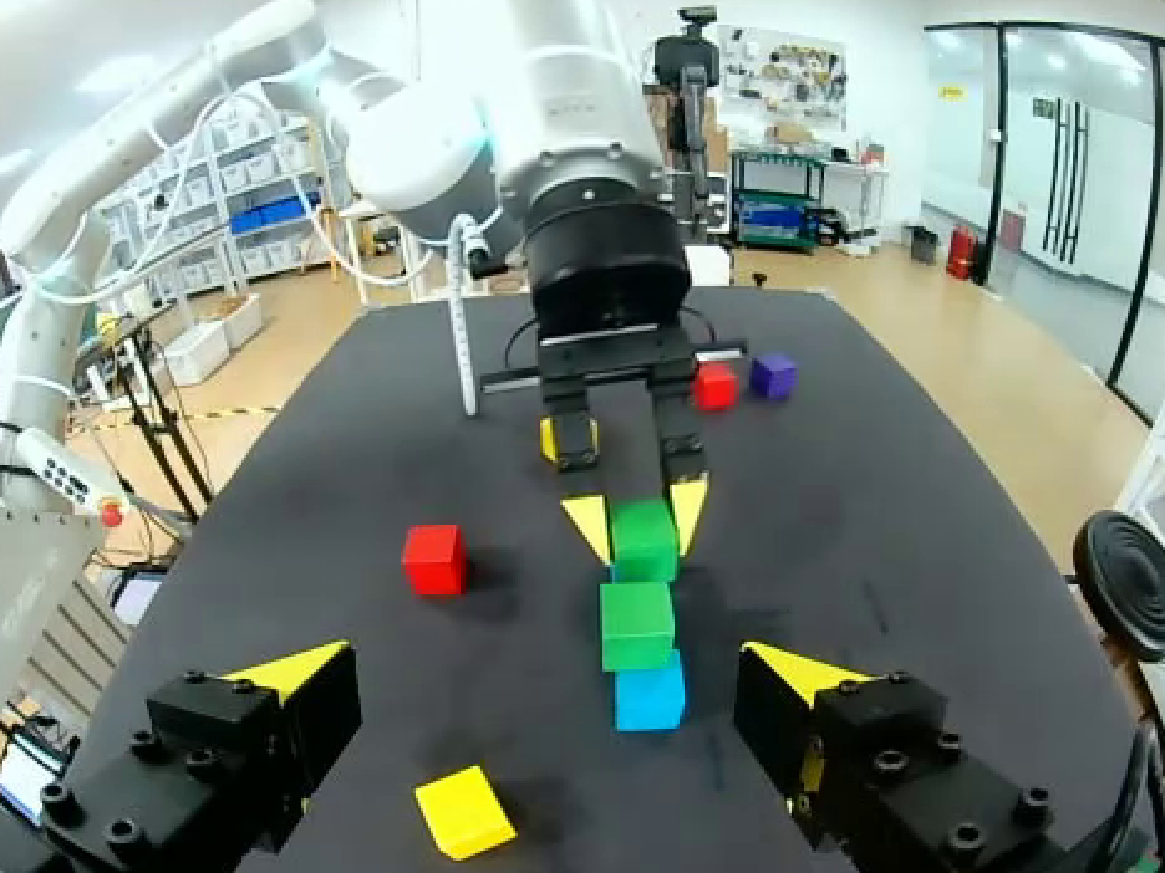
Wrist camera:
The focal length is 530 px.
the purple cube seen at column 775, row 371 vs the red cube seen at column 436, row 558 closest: the red cube
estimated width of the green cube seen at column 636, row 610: 3.0 cm
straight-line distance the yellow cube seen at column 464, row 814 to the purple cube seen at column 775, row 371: 41.6 cm
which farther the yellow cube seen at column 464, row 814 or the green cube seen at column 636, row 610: the green cube
